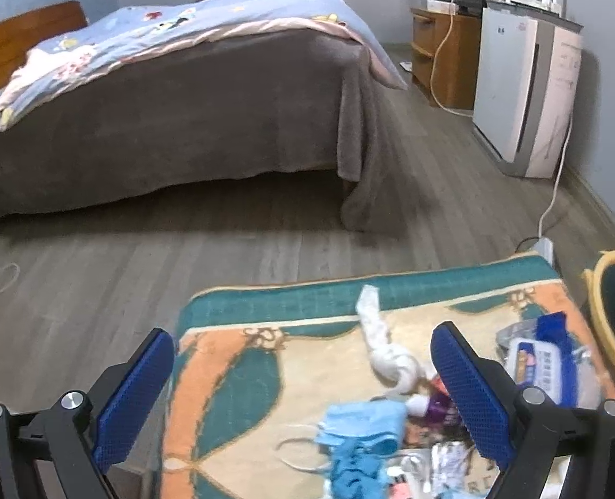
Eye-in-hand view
**The spot at (425, 264) vs the spot at (566, 340), which is nearer the lens? Tell me briefly.**
The closer one is the spot at (566, 340).

**Is the spot at (44, 124) or is the spot at (393, 338) the farther one from the camera? Tell me briefly.**
It would be the spot at (44, 124).

**Distance from the spot at (393, 338) to the spot at (44, 124)? Round it. Tell me briefly.**
About 111cm, straight-line.

**Is it the spot at (147, 374) or the spot at (405, 47) that's closer to the camera? Tell me briefly.**
That would be the spot at (147, 374).

**Find the depth of the spot at (422, 166). Round it. Tell me briefly.**
Somewhere near 105cm.

